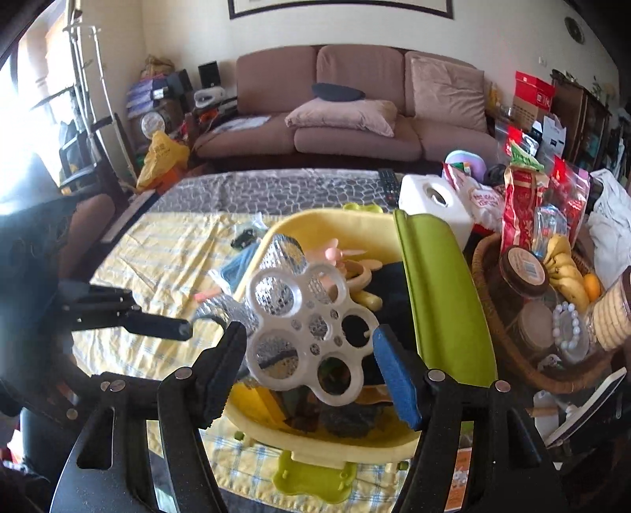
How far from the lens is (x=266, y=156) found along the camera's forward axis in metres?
1.187

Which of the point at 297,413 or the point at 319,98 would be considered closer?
the point at 297,413

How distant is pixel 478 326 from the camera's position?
0.140 m

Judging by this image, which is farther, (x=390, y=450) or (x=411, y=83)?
(x=411, y=83)

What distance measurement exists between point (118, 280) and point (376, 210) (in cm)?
58.2

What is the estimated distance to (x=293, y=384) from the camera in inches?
5.70

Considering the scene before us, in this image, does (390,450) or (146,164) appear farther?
(146,164)

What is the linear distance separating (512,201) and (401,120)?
1.142 m

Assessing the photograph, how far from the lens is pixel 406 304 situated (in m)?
0.228

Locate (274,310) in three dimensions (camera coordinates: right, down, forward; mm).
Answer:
(-25, 33, 166)

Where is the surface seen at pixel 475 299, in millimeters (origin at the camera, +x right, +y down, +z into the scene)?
(131, 29, 158)

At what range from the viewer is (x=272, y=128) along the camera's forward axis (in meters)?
1.134

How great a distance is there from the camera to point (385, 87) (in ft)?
4.135

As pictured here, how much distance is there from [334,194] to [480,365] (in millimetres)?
551

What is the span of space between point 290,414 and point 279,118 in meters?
1.452

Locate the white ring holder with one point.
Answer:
(308, 324)

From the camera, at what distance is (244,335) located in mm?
104

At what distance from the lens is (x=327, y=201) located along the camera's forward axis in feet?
1.949
